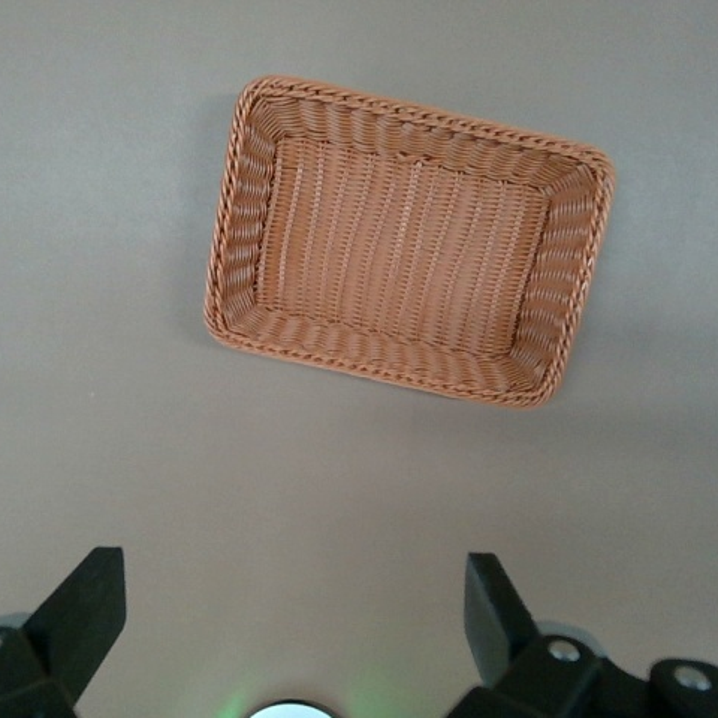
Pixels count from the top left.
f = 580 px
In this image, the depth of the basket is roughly 59 cm.
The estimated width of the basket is 34 cm.
